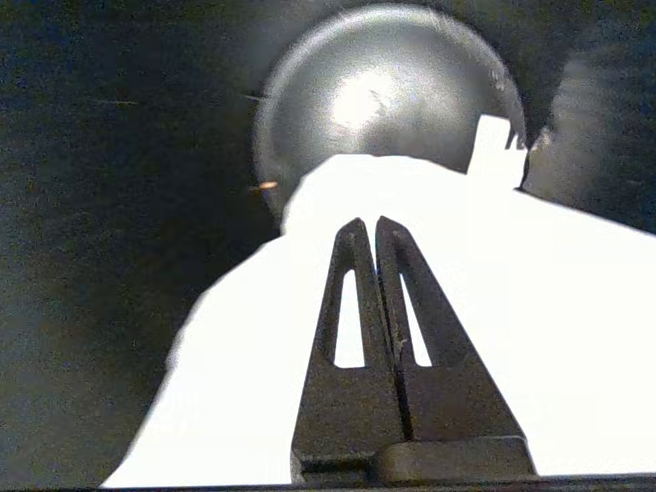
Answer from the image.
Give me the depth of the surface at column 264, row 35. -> 30.5 cm.
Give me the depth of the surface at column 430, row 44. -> 30.3 cm.
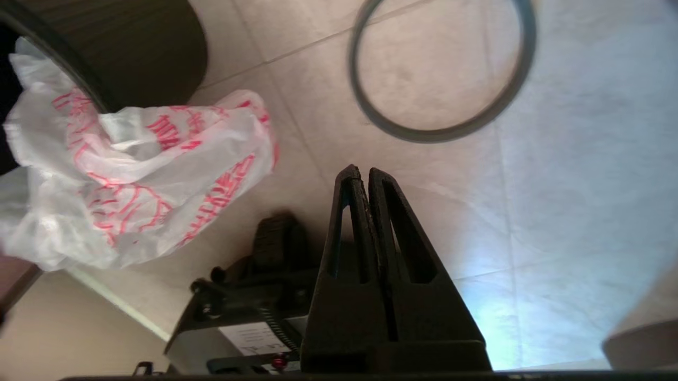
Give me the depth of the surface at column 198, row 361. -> 56.3 cm.
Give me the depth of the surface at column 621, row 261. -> 73.3 cm.
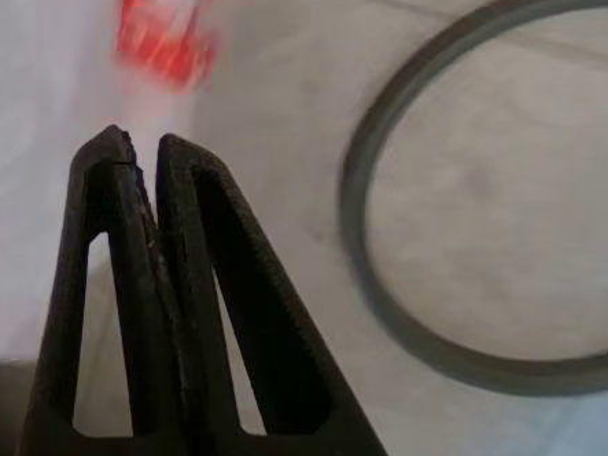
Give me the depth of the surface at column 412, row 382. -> 61.0 cm.
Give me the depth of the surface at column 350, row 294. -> 57.4 cm.
